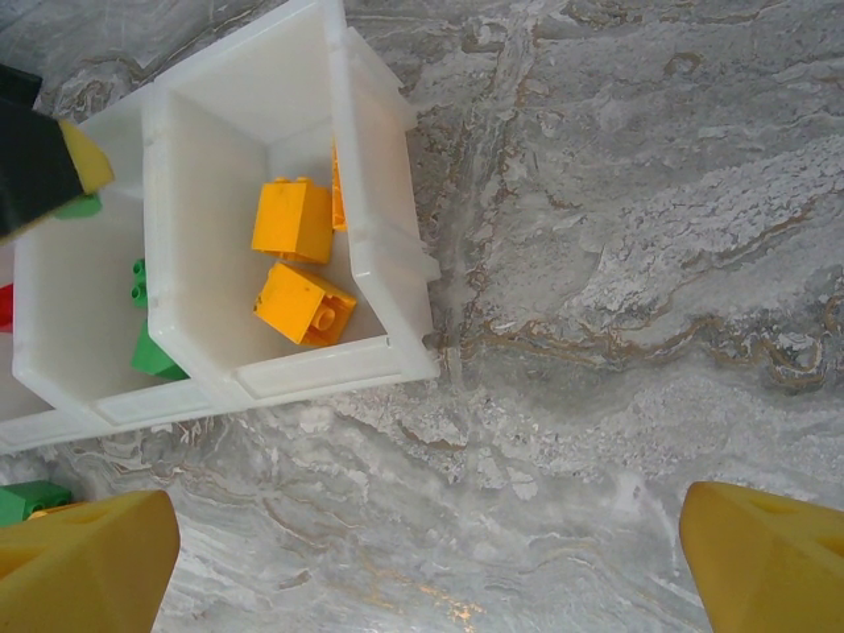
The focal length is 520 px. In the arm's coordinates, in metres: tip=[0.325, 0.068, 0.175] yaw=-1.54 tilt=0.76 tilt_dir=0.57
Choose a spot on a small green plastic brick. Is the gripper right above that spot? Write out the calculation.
Small green plastic brick: pixel (21, 500)
Where the gripper would land: (583, 452)
Error right in the image ≈ -0.381 m
Error up in the image ≈ -0.037 m
Image right, in the arm's axes = (cos(yaw), sin(yaw)) = (cos(-1.54), sin(-1.54)) = (0.031, -1.000)
Image up, in the arm's axes = (-sin(yaw), cos(yaw)) = (1.000, 0.031)
Move = error right × image right + error up × image up = -0.381 × (0.031, -1.000) + (-0.037) × (1.000, 0.031) = (-0.049, 0.380) m
Target = tip + move = (0.325, 0.068) + (-0.049, 0.380) = (0.276, 0.448) m
Distance to move = √((-0.049)² + 0.380²) = 0.383 m
Lined up (within 0.02 m)? 0.383 ≥ 0.02, so no
